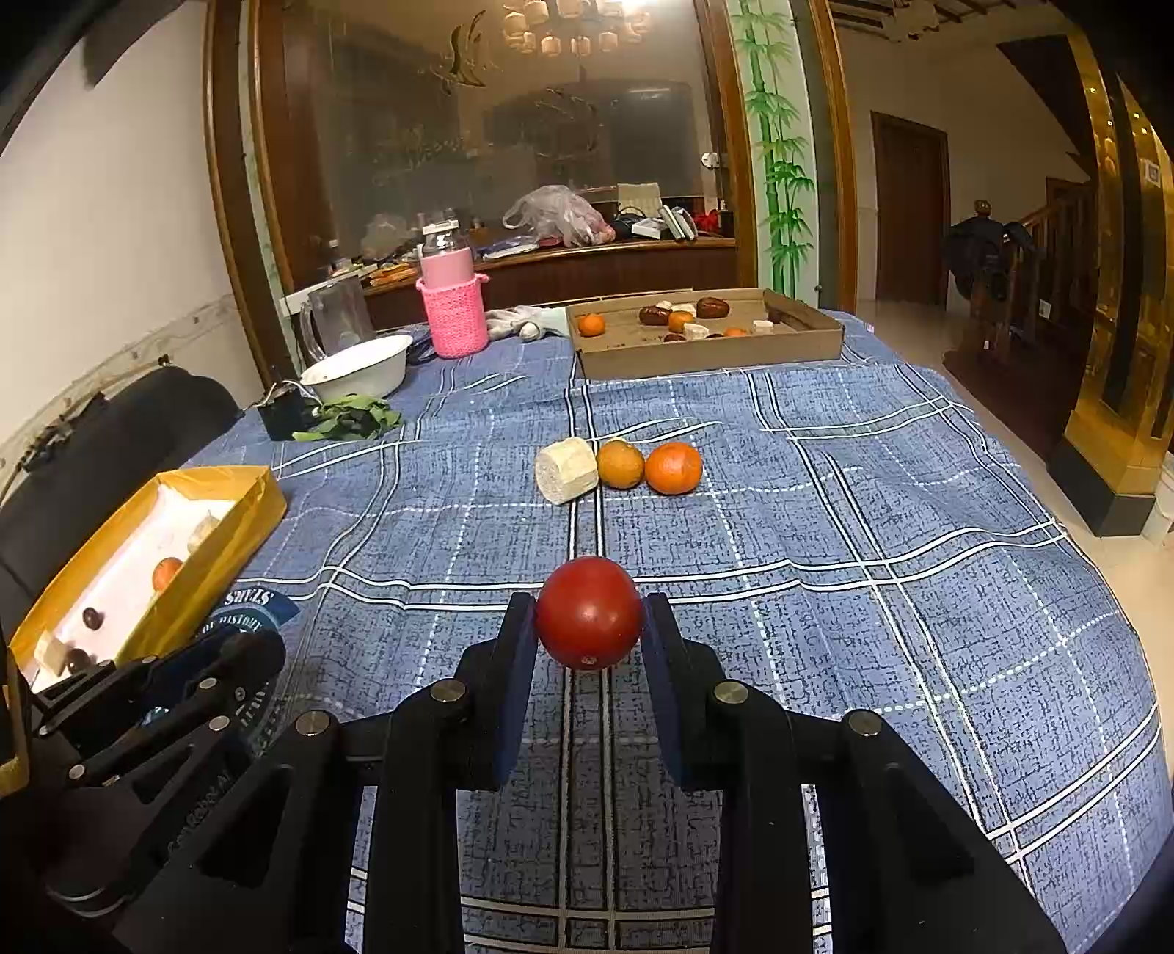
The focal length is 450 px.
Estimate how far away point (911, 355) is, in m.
2.329
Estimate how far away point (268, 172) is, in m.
0.797
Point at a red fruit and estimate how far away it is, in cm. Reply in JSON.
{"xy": [590, 613], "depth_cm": 10.6}
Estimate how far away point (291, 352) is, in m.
1.287
